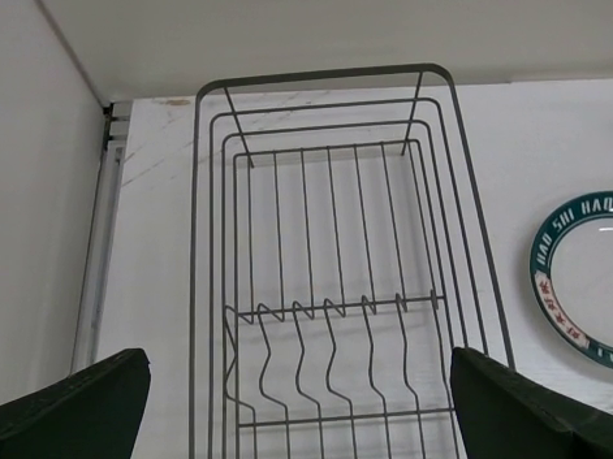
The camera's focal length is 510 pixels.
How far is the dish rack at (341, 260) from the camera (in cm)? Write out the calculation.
Actual size: about 31.9 cm
Opposite edges: (190, 301), (498, 288)
Size in the image = sqrt((498 - 190)^2 + (301 - 288)^2) = 308 px
Distance = focal length * actual size / size in the image = 510 * 31.9 / 308 = 52.8 cm
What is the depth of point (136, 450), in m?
0.479
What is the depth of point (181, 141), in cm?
60.3
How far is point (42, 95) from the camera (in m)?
0.517
